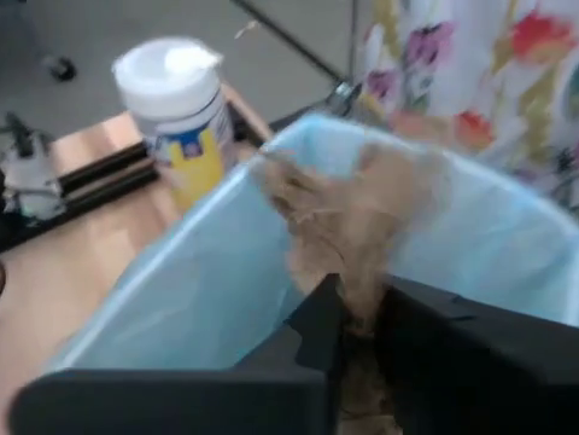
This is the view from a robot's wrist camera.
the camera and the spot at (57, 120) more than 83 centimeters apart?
Yes
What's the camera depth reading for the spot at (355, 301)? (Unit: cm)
Approx. 9.6 centimeters
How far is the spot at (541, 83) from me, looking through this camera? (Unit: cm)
Approx. 96.0 centimeters
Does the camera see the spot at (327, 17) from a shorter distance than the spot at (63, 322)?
No
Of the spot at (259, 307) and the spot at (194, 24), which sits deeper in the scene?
The spot at (194, 24)
